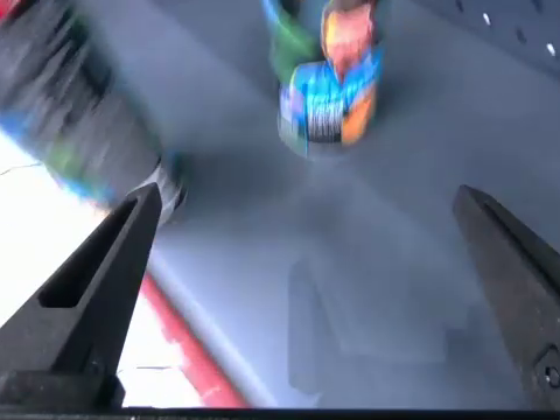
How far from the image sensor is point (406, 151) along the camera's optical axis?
9.91 inches

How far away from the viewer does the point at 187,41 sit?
1.073ft

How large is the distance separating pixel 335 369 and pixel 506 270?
0.395 feet

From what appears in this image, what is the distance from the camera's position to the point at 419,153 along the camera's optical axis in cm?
25.0

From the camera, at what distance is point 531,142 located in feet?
0.824

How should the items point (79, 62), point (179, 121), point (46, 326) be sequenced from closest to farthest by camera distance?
point (46, 326) < point (79, 62) < point (179, 121)

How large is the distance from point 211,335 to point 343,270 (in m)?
0.081

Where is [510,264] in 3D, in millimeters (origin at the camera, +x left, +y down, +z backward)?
(-57, 14, -95)

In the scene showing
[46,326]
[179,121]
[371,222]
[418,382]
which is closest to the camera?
[46,326]

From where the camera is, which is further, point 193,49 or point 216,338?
point 193,49

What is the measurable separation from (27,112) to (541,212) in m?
0.266

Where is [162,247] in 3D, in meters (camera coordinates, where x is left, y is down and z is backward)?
(0.072, 0.023, -0.234)

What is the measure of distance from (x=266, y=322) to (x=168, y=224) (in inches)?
3.51

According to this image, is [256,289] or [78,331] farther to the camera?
[256,289]

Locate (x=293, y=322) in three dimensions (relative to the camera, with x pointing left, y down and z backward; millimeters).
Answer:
(-7, 61, -206)

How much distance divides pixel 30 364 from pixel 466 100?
285 millimetres

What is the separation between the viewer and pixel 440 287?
210mm

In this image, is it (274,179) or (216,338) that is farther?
(274,179)

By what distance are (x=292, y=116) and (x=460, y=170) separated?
112 millimetres

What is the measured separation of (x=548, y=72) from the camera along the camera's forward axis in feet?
0.906

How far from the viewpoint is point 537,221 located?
225mm

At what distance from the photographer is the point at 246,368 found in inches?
7.76

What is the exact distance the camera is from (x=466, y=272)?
0.213 meters
